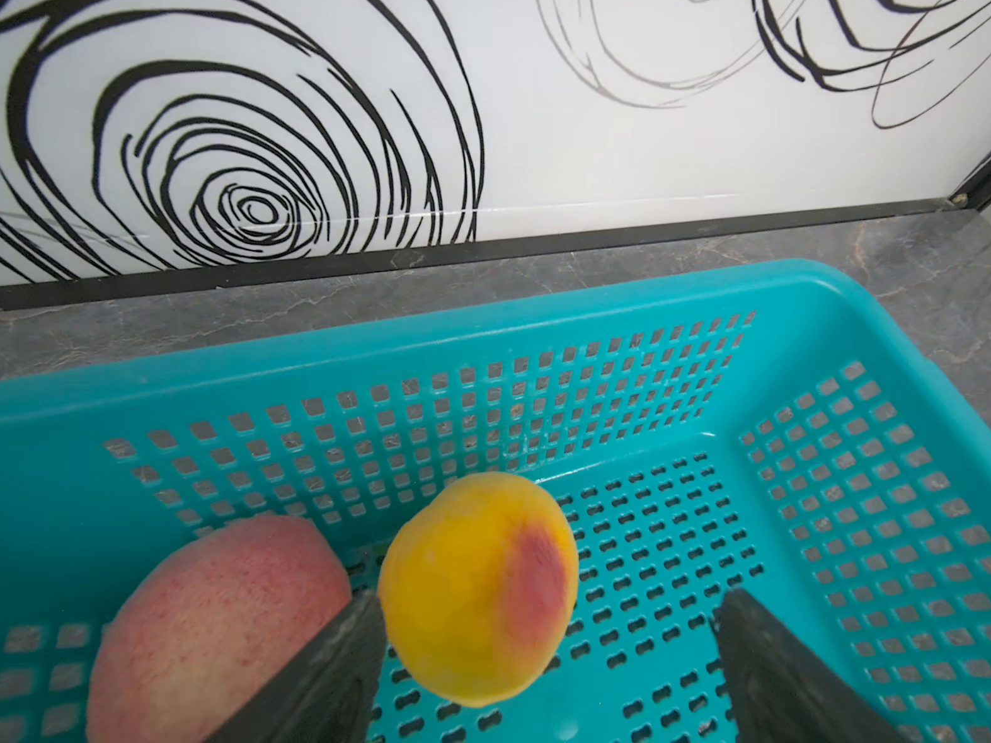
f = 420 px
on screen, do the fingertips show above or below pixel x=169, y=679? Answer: above
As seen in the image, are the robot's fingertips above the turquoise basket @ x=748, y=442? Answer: no
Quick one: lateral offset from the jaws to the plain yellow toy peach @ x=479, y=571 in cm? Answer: left by 2.2
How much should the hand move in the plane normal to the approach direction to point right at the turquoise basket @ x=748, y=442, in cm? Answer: right by 11.9; down by 6.1
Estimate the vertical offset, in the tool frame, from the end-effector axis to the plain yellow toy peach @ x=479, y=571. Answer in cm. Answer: down by 2.9
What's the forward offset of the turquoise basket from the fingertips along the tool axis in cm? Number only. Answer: 14.4
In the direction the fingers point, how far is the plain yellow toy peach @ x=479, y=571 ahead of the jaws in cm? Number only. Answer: 3.3
